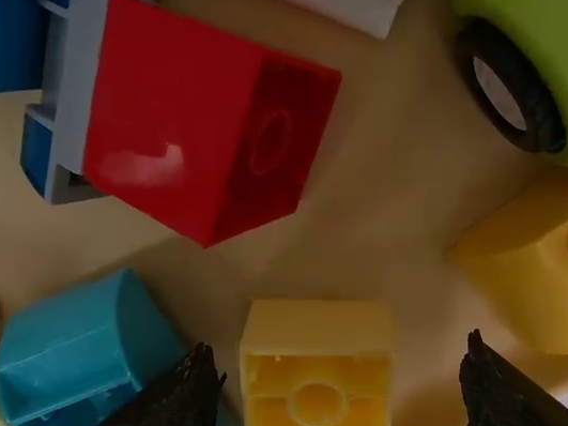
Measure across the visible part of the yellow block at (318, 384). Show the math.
Real size ≈ 3.2 cm
Edges: (241, 384), (390, 384)
Size in pixels = 390 − 241 = 149 px
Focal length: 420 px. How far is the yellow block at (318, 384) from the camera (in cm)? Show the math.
Depth = focal length × real size ÷ size in pixels = 420 × 3.2 ÷ 149 = 9.0 cm
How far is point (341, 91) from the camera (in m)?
0.090
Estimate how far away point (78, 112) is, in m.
0.072
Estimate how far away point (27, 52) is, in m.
0.074
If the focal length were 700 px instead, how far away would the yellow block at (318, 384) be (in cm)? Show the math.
Depth = focal length × real size ÷ size in pixels = 700 × 3.2 ÷ 149 = 15.0 cm
